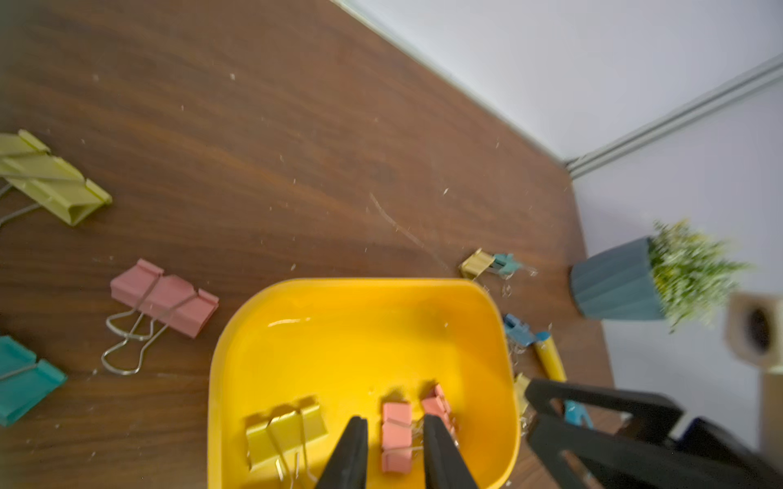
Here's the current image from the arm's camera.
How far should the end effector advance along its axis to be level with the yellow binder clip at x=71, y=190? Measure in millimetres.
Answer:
Still 104 mm.
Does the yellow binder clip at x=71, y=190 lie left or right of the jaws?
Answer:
Left, no doubt.
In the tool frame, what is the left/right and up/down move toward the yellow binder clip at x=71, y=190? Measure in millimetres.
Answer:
It's 192 mm to the left and 50 mm up.
